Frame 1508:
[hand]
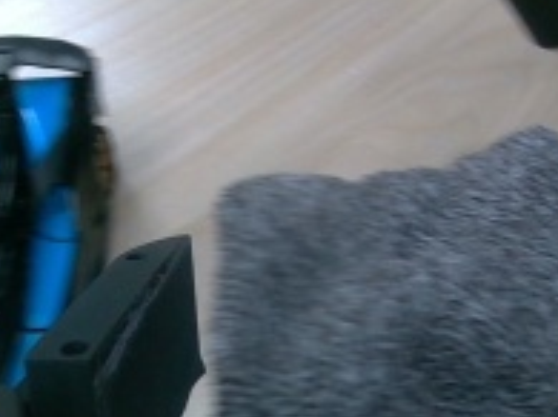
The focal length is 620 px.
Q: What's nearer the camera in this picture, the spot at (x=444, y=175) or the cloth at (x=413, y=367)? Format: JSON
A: {"value": "cloth at (x=413, y=367)"}
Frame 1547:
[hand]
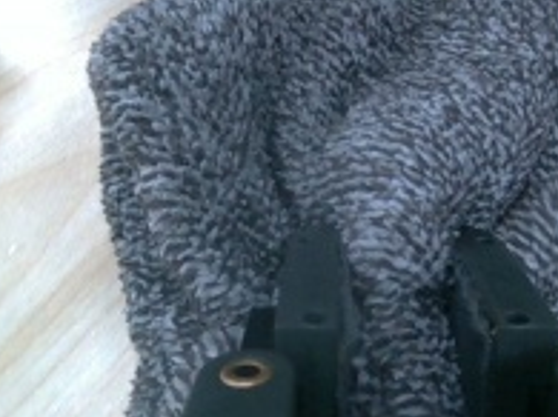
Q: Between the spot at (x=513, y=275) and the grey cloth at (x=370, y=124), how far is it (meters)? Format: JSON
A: {"value_m": 0.033}
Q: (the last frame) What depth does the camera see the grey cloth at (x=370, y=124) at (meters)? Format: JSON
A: {"value_m": 0.098}
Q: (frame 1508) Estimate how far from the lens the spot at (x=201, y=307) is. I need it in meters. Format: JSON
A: {"value_m": 0.168}
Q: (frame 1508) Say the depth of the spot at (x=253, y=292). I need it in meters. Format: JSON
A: {"value_m": 0.168}
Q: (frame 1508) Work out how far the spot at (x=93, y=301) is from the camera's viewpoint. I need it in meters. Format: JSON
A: {"value_m": 0.080}
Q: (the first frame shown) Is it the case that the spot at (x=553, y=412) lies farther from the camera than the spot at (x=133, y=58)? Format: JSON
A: {"value": false}
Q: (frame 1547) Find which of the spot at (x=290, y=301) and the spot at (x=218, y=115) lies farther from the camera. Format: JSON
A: {"value": "spot at (x=218, y=115)"}
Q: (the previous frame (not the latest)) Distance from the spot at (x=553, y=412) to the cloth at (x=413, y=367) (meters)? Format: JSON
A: {"value_m": 0.035}
